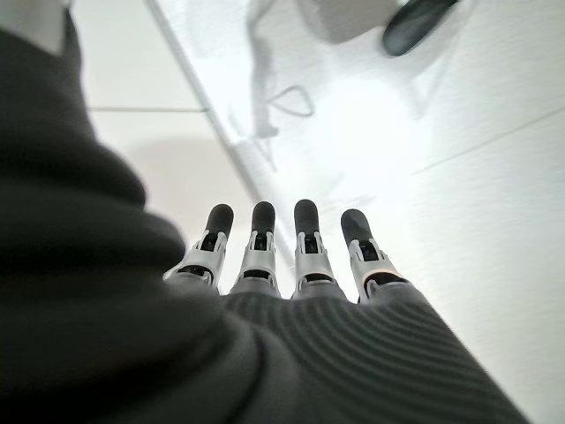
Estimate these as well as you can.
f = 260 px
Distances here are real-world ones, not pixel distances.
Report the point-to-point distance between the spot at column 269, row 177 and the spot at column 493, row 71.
39.8 cm
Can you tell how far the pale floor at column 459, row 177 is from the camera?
46.5 cm
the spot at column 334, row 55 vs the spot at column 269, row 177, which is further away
The spot at column 269, row 177
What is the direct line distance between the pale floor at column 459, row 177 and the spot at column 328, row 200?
22.8 cm
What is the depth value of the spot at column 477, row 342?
55.8 cm
